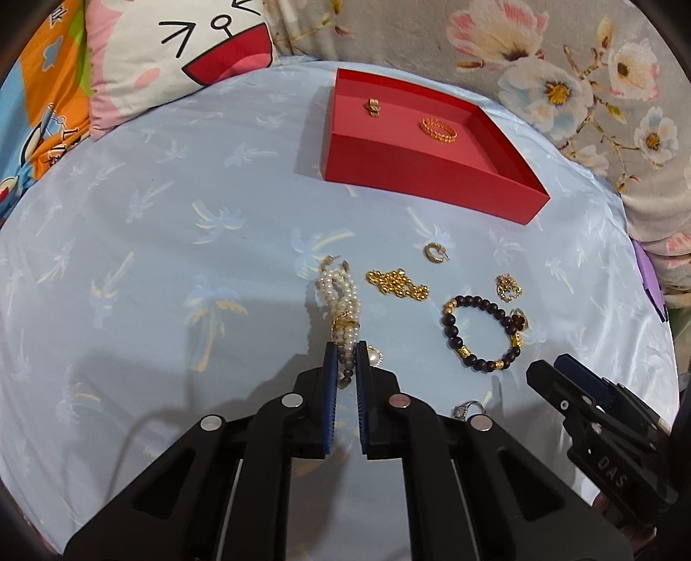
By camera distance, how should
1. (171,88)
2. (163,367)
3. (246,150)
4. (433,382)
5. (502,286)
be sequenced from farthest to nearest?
(171,88) > (246,150) > (502,286) > (433,382) > (163,367)

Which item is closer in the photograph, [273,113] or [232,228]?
[232,228]

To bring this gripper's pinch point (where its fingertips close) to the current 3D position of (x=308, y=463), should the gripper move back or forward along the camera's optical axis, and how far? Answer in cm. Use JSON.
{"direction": "back", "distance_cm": 2.0}

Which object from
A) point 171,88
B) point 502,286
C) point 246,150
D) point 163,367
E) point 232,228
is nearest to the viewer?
point 163,367

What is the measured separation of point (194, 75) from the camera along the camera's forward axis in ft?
0.872

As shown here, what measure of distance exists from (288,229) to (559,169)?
0.523 meters

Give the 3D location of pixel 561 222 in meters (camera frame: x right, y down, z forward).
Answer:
(0.313, -0.084, 0.286)

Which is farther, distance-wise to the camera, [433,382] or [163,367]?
[433,382]

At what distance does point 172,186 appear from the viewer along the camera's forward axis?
187mm

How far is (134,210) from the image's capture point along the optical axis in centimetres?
16.6

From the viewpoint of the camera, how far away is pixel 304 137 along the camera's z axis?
0.257 metres

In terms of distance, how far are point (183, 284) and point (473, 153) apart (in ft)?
1.257

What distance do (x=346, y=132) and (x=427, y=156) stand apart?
0.127 m

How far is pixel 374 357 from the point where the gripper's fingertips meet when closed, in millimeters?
17

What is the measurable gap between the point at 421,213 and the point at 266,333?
0.533 feet

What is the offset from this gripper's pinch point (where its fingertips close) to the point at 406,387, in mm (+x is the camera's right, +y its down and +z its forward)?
(35, 26, 10)

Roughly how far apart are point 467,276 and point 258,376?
166 millimetres

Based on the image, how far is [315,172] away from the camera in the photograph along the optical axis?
0.225 metres

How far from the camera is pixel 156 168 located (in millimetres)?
196

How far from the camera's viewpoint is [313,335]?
14.7 cm

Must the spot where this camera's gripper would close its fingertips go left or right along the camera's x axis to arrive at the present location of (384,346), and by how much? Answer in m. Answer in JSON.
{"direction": "right", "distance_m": 0.023}

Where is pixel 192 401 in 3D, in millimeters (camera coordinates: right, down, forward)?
(-81, 64, 113)

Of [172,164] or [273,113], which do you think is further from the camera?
[273,113]

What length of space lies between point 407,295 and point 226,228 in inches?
5.30

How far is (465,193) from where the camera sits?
22.6cm

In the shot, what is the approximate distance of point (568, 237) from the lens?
272mm

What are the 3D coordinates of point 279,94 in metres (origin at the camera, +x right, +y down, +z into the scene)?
(-0.098, -0.275, 0.313)
